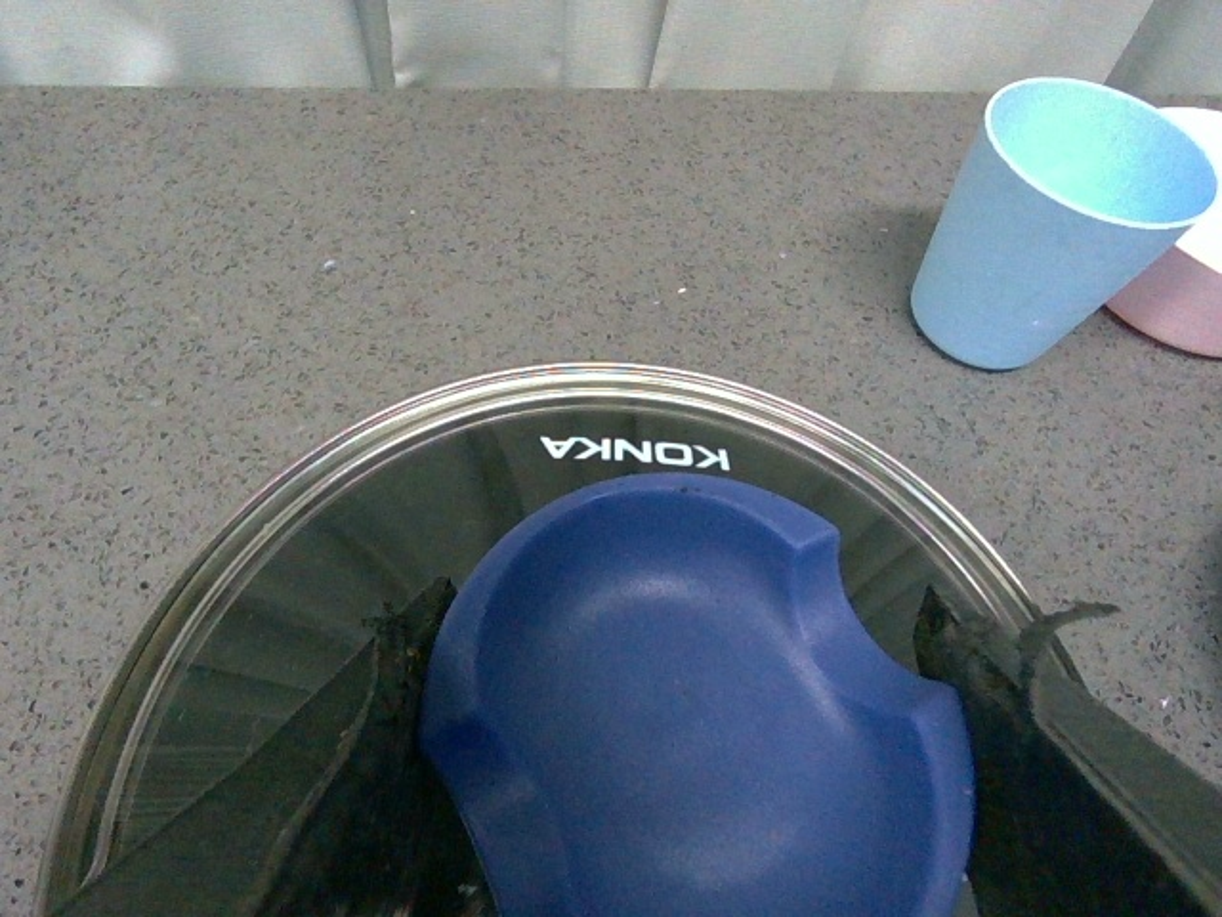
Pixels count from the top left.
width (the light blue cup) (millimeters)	67
